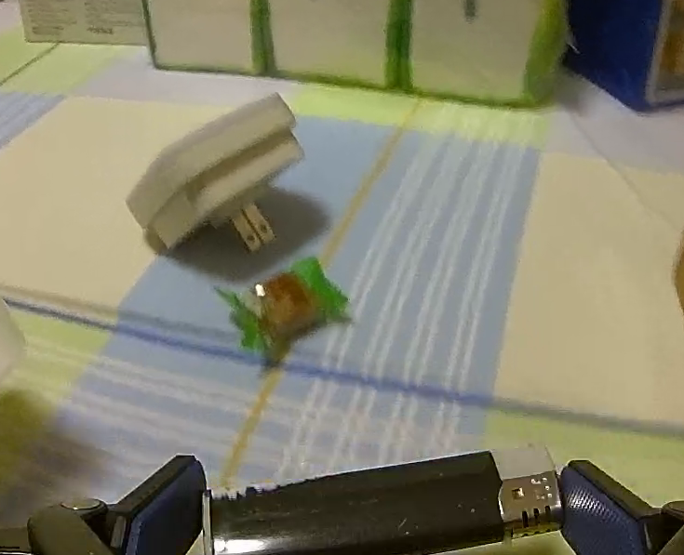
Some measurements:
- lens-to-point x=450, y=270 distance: 28.0 centimeters
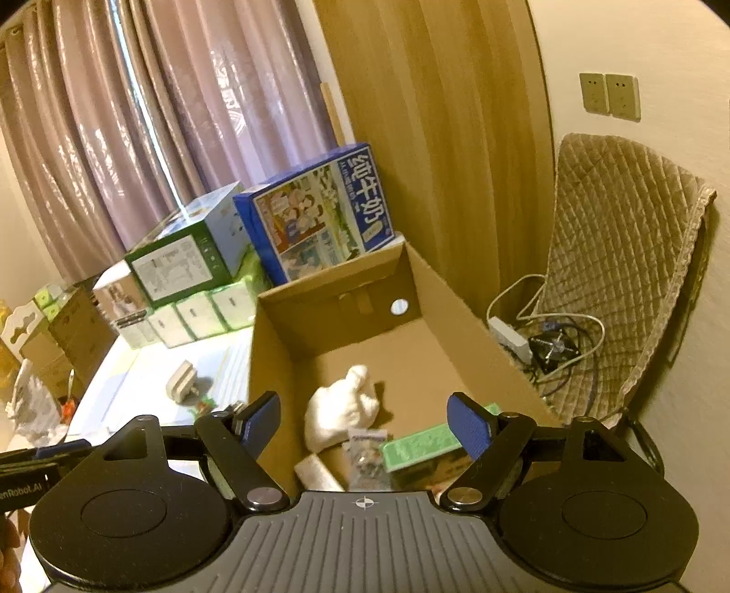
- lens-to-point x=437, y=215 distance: 79.0 centimeters
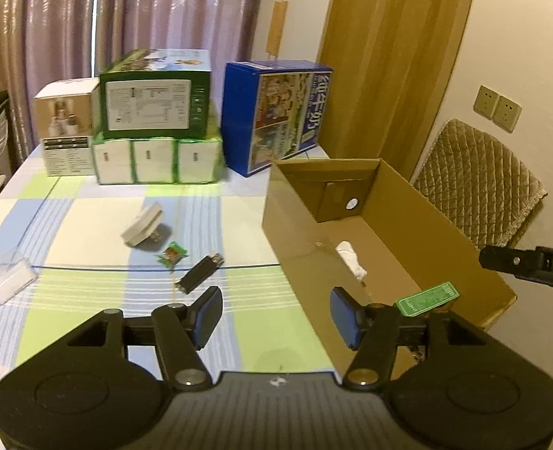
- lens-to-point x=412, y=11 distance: 61.8 centimeters
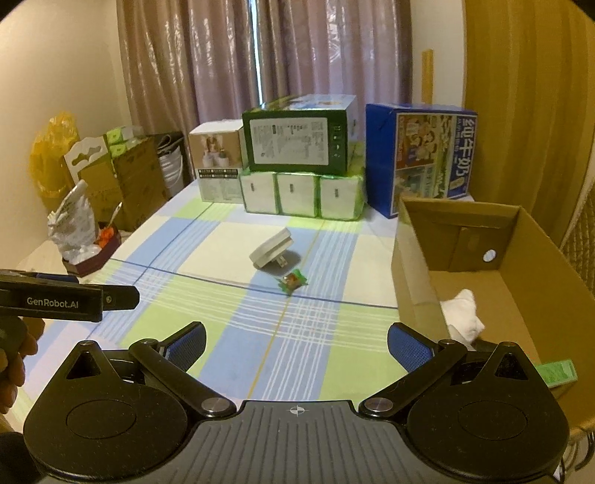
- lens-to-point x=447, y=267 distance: 41.0 centimeters
